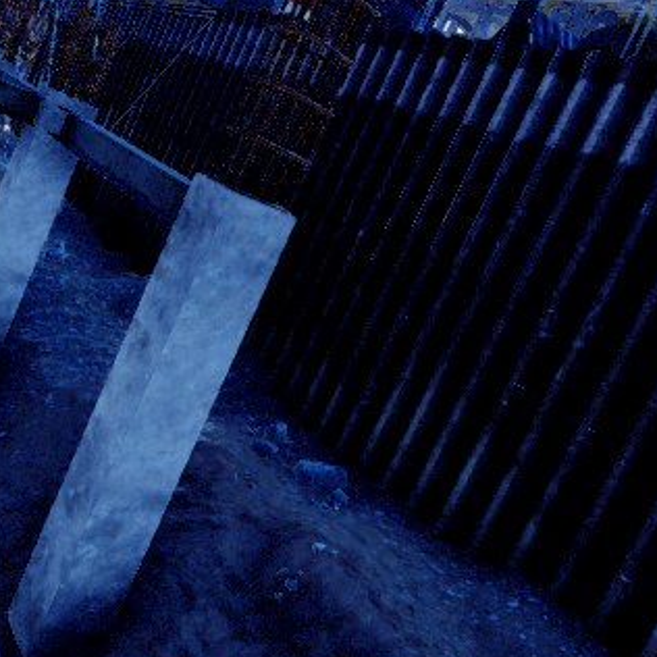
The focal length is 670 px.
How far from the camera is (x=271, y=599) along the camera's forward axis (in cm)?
632

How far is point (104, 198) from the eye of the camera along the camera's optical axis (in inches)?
700

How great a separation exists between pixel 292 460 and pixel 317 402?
53.8 inches

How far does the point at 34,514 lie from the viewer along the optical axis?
7140 mm

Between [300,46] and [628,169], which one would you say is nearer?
[300,46]

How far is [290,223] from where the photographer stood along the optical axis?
16.5 ft

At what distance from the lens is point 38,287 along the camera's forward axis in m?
12.1

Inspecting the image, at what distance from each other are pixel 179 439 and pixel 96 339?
631 cm

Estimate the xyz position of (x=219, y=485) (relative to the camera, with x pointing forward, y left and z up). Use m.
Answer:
(7.71, 1.23, -1.75)

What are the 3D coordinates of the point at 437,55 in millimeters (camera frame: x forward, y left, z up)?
(9929, -1685, 4228)

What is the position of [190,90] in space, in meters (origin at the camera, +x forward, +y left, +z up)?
(15.68, 3.31, 5.75)

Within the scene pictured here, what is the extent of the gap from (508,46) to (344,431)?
5.82m

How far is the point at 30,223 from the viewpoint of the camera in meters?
8.79

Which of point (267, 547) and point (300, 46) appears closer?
point (300, 46)

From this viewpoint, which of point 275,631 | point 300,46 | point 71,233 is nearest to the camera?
point 300,46

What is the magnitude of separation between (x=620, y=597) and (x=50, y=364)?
790cm

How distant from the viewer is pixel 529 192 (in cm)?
809

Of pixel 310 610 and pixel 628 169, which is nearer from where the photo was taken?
pixel 310 610

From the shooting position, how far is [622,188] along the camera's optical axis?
7274 mm

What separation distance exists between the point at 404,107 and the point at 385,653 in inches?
299

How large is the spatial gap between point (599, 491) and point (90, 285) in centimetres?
1025

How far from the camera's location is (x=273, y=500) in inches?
302

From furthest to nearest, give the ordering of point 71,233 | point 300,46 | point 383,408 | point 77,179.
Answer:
point 77,179 → point 71,233 → point 383,408 → point 300,46
